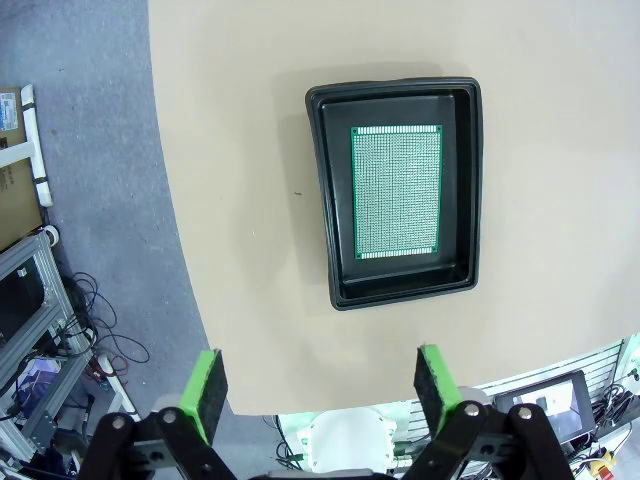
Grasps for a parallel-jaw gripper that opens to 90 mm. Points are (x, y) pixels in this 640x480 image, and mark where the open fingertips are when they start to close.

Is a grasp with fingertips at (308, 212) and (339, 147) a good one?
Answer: No

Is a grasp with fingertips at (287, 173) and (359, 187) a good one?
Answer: Yes

